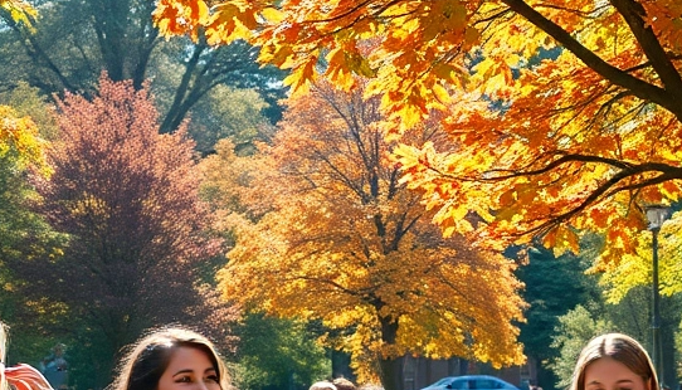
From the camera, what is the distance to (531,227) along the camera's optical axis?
10.6m

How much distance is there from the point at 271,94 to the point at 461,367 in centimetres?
1497

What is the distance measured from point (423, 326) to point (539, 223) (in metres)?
17.1

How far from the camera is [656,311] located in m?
24.5

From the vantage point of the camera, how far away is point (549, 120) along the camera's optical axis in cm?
1048

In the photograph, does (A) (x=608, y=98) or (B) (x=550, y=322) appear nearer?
(A) (x=608, y=98)

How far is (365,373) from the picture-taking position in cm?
3004

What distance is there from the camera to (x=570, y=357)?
3652 cm

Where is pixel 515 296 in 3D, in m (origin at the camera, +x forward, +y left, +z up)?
(27.95, -3.76, -2.20)

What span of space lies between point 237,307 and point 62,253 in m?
5.19

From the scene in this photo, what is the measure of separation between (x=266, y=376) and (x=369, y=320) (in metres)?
12.2

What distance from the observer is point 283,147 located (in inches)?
1181

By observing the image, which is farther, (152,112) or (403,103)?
(152,112)

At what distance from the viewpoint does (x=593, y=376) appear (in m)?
4.97

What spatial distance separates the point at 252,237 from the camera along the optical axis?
28562 mm

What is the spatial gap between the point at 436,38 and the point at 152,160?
27353 mm

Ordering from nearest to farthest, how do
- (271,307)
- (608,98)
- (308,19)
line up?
(308,19) < (608,98) < (271,307)

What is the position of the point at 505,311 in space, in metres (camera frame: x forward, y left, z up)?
(27.39, -3.48, -2.48)

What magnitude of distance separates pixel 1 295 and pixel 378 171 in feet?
34.6

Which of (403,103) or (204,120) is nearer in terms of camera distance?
(403,103)

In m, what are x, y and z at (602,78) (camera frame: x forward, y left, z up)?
(10.49, -2.07, 0.92)

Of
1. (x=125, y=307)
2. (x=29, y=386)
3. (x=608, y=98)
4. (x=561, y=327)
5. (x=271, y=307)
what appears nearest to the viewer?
(x=29, y=386)

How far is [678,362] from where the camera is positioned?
36.5 metres
